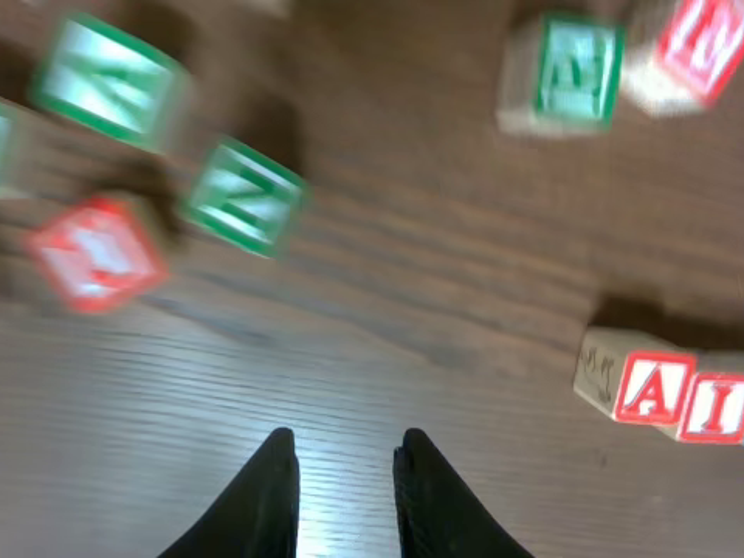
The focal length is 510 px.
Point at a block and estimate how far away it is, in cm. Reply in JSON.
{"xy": [558, 93], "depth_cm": 16.8}
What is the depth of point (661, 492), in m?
0.242
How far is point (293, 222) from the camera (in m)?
0.197
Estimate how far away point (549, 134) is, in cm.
20.1
